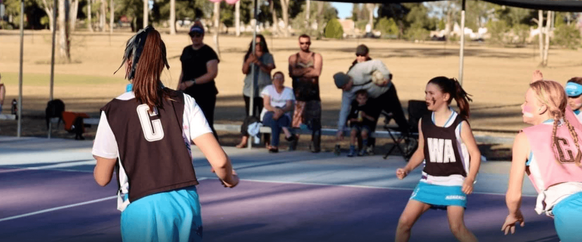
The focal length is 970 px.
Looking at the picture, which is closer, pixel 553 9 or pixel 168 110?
pixel 168 110

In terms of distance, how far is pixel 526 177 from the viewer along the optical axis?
45.1 ft

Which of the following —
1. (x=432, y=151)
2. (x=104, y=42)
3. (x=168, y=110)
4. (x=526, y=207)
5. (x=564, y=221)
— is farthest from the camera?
(x=104, y=42)

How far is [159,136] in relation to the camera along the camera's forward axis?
423 centimetres

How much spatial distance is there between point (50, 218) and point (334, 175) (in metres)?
4.76

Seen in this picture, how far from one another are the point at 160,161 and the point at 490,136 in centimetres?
1225

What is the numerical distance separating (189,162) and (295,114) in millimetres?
11194

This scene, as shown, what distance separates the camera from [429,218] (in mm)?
9424

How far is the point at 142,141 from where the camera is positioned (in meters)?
4.24

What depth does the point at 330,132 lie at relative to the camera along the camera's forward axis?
15.5m

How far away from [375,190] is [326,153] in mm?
4071

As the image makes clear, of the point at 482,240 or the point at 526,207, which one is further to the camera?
the point at 526,207

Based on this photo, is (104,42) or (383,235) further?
(104,42)

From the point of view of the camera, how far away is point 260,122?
15.5m

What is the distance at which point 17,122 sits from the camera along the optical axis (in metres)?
21.4

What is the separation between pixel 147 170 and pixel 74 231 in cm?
440

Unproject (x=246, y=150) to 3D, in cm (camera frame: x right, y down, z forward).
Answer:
(-72, 47, 1573)

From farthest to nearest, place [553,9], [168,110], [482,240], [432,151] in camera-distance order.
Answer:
[553,9] → [482,240] → [432,151] → [168,110]

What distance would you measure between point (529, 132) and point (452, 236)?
132 inches

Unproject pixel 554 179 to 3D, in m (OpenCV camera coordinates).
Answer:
(1.40, 0.31, 5.17)

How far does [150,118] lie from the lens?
167 inches

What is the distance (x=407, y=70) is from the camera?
174ft

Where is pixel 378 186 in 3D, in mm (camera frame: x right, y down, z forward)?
(1065, 794, 11856)
